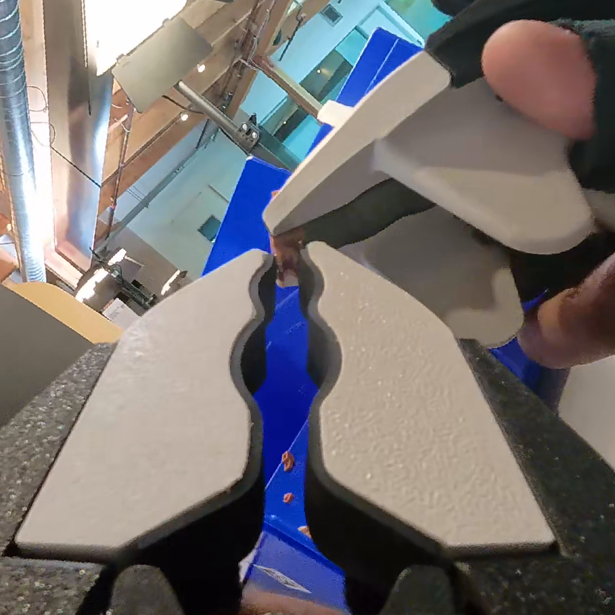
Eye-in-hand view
The camera is separated from point (490, 3) by 12.9 cm.
Point (543, 306) lies at roughly 16.5 cm from the camera.
Seen from the camera, of point (498, 341) and point (204, 397) the further one is point (498, 341).
Taking depth into account, point (490, 3) and point (481, 532) are 11.9 cm apart.
